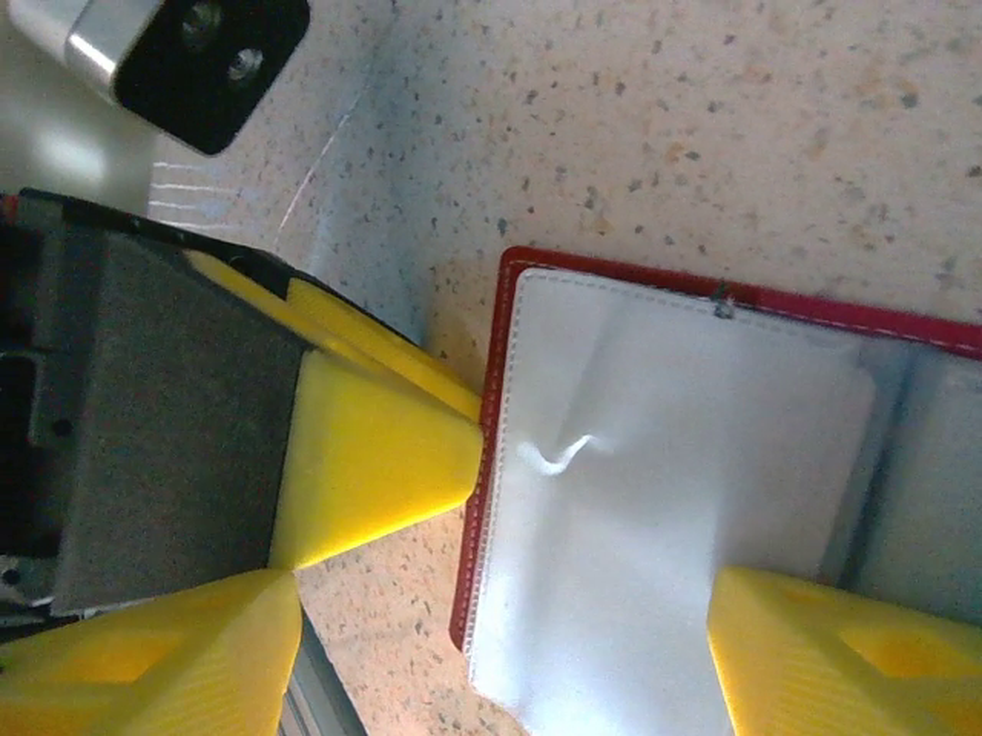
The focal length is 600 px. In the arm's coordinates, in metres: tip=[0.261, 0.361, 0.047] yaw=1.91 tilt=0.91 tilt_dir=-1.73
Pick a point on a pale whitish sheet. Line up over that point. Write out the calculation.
Pale whitish sheet: pixel (675, 522)
Going straight down, the gripper lands at: (643, 541)
Offset right in the picture ≈ 0.007 m
Offset up in the picture ≈ 0.005 m
Picture right, in the arm's axes = (cos(yaw), sin(yaw)) = (cos(1.91), sin(1.91)) = (-0.333, 0.943)
Picture up, in the arm's axes = (-sin(yaw), cos(yaw)) = (-0.943, -0.333)
Move = offset right × picture right + offset up × picture up = 0.007 × (-0.333, 0.943) + 0.005 × (-0.943, -0.333) = (-0.007, 0.005) m
Goal = tip + move = (0.261, 0.361) + (-0.007, 0.005) = (0.254, 0.366) m
Distance to move = √((-0.007)² + 0.005²) = 0.009 m
Lined up before the move (within 0.02 m)? 0.009 < 0.02, so yes
